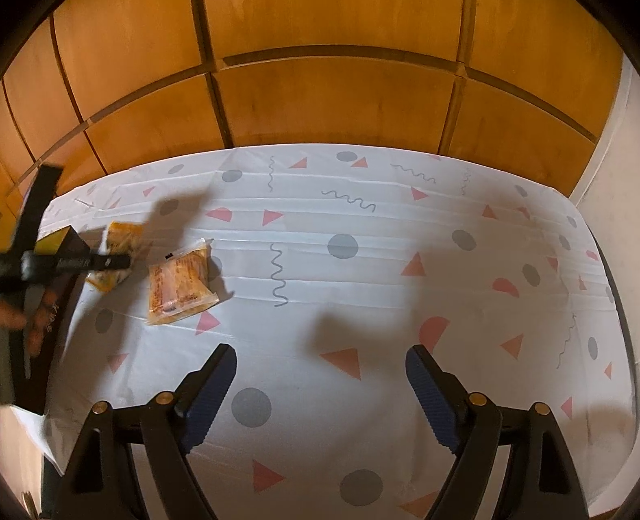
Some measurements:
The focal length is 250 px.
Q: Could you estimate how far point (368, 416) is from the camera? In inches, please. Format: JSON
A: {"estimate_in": 6.1}
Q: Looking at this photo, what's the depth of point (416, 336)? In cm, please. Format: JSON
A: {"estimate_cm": 19.3}
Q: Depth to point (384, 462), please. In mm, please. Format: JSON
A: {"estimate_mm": 132}
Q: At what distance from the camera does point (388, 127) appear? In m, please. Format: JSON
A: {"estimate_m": 0.363}
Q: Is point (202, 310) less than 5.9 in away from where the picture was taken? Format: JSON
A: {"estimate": false}
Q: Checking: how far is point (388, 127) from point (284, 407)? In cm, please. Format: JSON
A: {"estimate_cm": 41.0}
